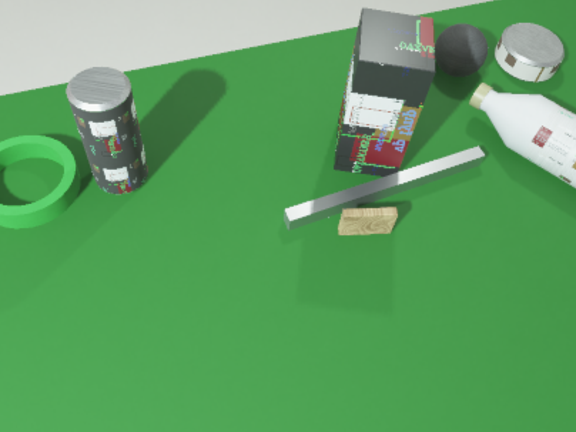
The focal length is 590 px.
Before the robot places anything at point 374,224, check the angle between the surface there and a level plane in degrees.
90
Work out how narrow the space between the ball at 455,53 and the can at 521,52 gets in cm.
3.2
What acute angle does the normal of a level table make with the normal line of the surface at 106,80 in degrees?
0
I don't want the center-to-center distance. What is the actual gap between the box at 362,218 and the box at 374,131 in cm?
6.3
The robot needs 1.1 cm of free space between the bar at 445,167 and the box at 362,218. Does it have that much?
yes
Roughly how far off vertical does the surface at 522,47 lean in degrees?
89
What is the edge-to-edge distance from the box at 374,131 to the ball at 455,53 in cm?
10.6
